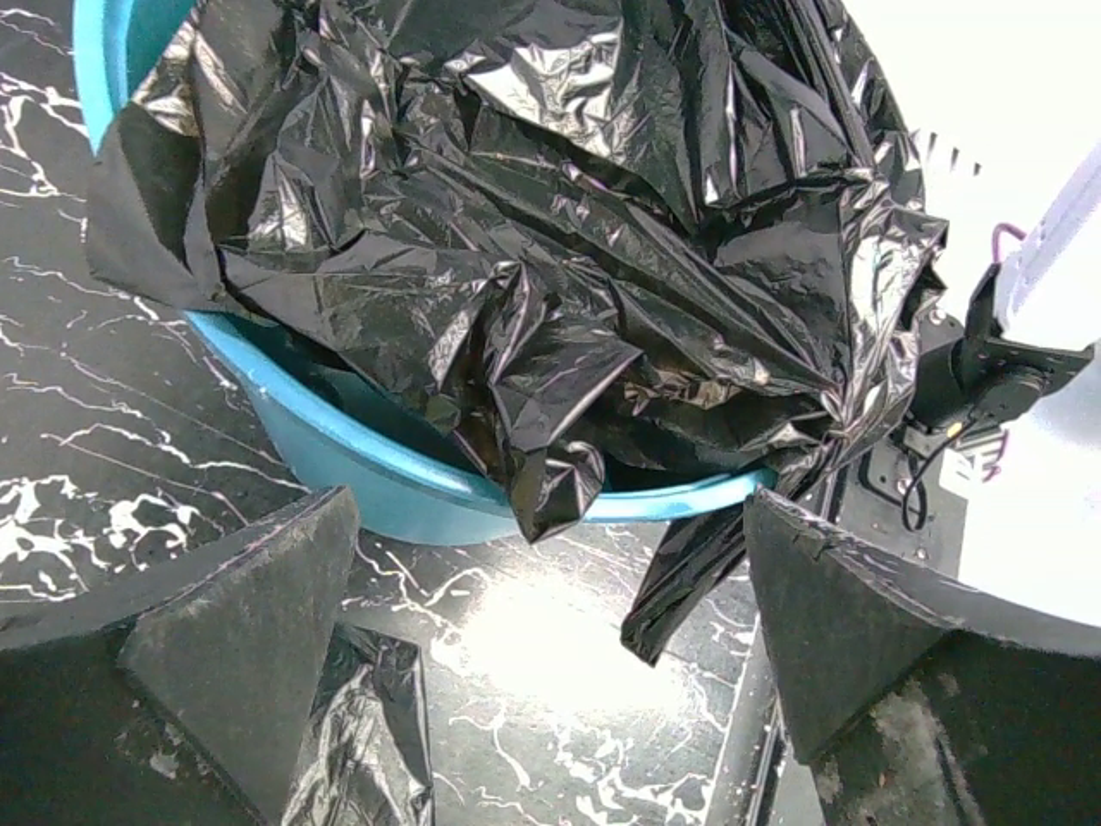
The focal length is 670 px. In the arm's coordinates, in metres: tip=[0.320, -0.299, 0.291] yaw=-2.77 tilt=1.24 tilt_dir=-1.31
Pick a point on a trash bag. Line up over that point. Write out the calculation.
Trash bag: at (625, 233)
Going straight down, the gripper lands at: (544, 506)
Offset right in the picture ~ 0.025 m
Offset up in the picture ~ 0.085 m
Picture right, in the arm's axes = (cos(yaw), sin(yaw)) = (cos(-2.77), sin(-2.77)) = (-0.932, -0.363)
Picture up, in the arm's axes = (-sin(yaw), cos(yaw)) = (0.363, -0.932)
Move = offset right * picture right + offset up * picture up = 0.025 * (-0.932, -0.363) + 0.085 * (0.363, -0.932) = (0.008, -0.088) m
Target = tip + move = (0.320, -0.299) + (0.008, -0.088) = (0.328, -0.387) m
Distance to move = sqrt(0.008**2 + (-0.088)**2) = 0.088 m
Lined up before moving (within 0.02 m)? 0.088 >= 0.02, so no
